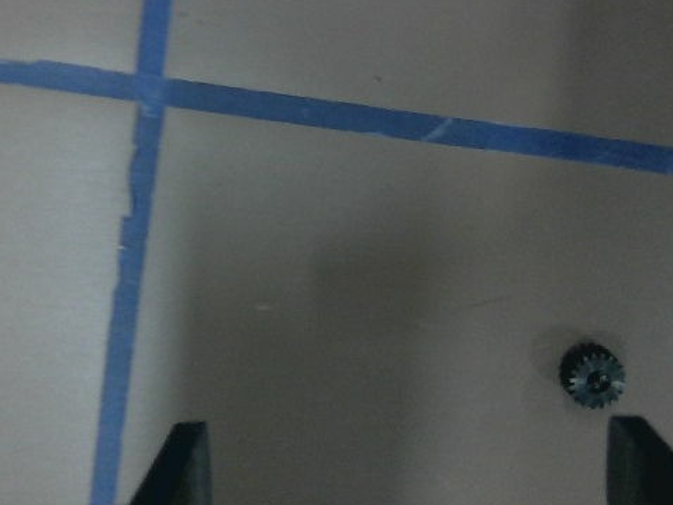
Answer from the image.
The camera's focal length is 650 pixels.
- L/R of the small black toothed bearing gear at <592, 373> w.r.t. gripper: right
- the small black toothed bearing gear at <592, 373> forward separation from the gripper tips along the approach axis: 7.1 centimetres
